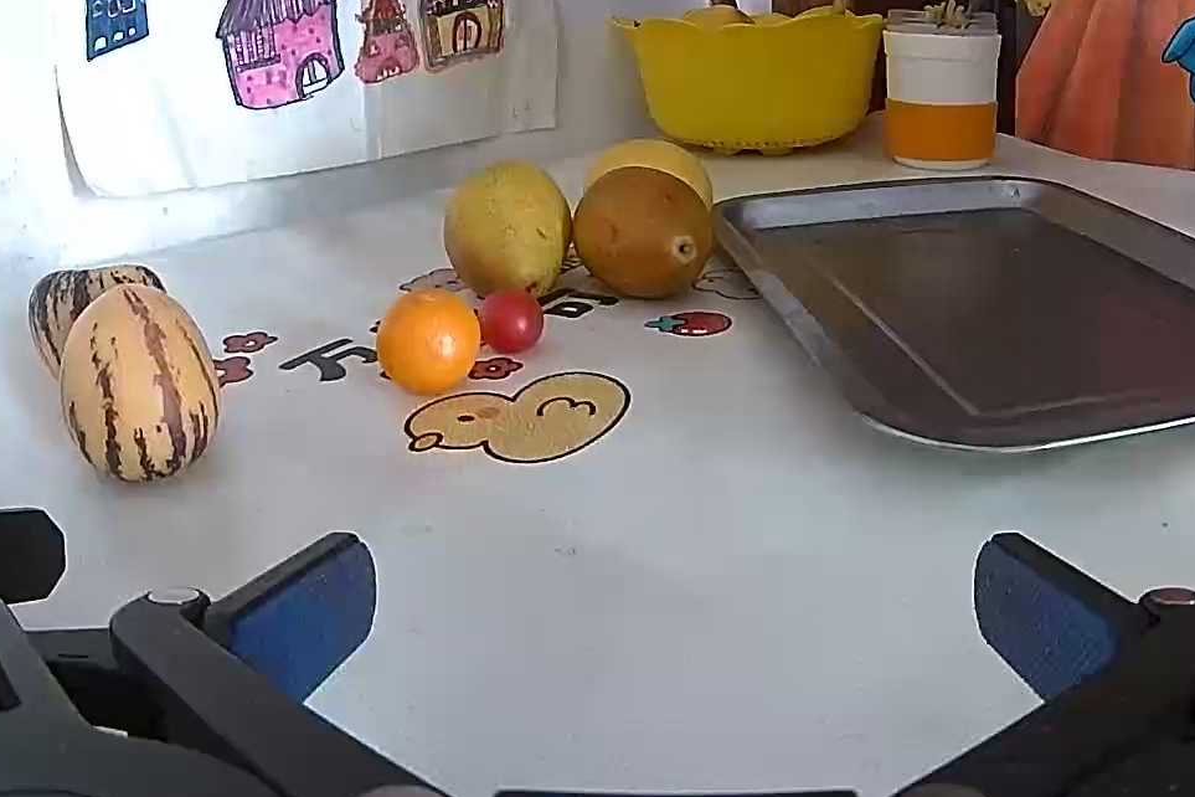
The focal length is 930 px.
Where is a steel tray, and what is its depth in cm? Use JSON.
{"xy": [977, 310], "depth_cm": 34.0}
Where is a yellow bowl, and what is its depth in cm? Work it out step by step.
Location: (771, 81)
Opposite edges: (644, 89), (872, 76)
Size in the image = sqrt((872 - 644)^2 + (89 - 76)^2) = 228 px
Physical size ≈ 16.3 cm
Depth = focal length * physical size / size in the image = 930 * 16.3 / 228 = 66.5 cm
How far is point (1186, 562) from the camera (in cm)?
18.3
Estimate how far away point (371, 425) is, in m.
0.27
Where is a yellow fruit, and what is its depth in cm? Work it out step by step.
Location: (509, 216)
Opposite edges: (444, 229), (568, 229)
Size in the image = 568 - 444 = 124 px
Physical size ≈ 5.0 cm
Depth = focal length * physical size / size in the image = 930 * 5.0 / 124 = 37.5 cm
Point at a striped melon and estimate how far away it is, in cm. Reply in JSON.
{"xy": [137, 379], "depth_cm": 21.6}
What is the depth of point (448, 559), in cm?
20.3
